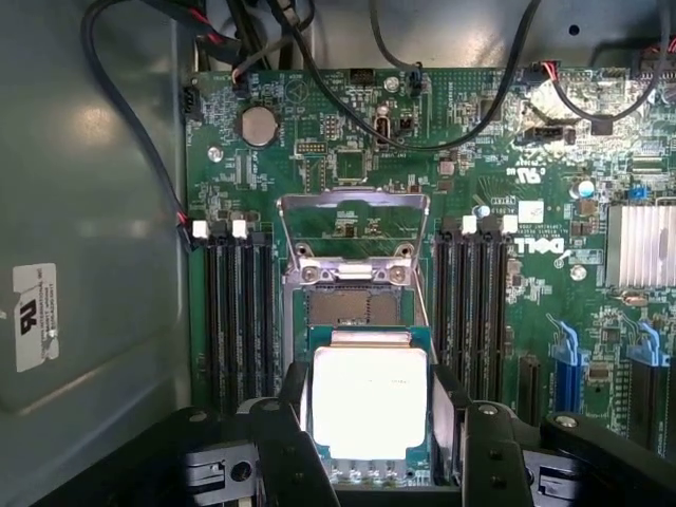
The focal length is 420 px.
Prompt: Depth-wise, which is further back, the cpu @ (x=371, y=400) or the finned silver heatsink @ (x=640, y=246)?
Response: Given the cpu @ (x=371, y=400) and the finned silver heatsink @ (x=640, y=246), the farther one from the lens is the finned silver heatsink.

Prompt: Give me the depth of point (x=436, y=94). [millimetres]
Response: From where the picture was taken, point (x=436, y=94) is about 221 millimetres away.

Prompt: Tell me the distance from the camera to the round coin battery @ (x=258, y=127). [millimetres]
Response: The distance from the camera to the round coin battery @ (x=258, y=127) is 220 millimetres.

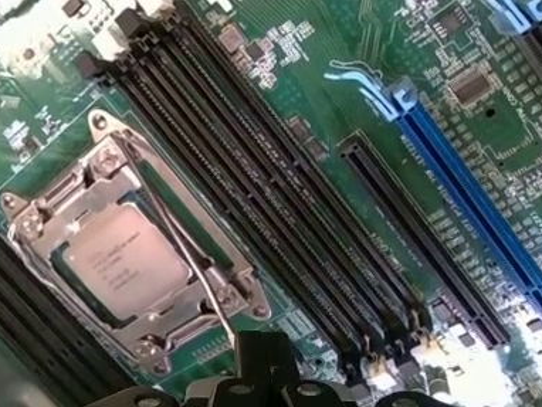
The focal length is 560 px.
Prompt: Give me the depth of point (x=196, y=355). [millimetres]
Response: From where the picture was taken, point (x=196, y=355) is about 237 millimetres away.

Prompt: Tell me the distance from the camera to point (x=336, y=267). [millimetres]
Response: The distance from the camera to point (x=336, y=267) is 206 millimetres.

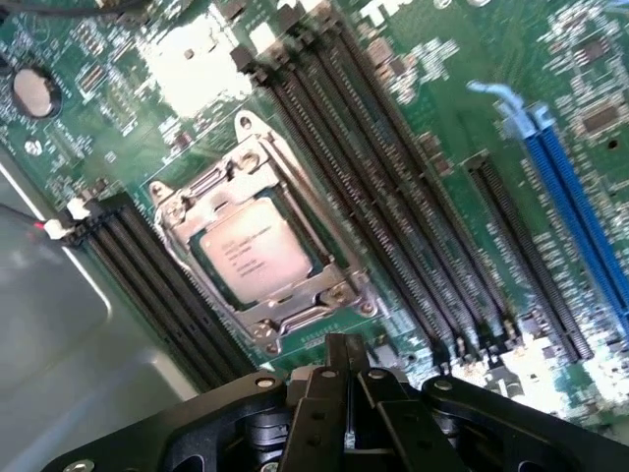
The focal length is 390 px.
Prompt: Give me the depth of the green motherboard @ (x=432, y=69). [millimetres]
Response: From where the picture was taken, the green motherboard @ (x=432, y=69) is about 135 millimetres away.

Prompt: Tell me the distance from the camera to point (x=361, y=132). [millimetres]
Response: The distance from the camera to point (x=361, y=132) is 146 millimetres.

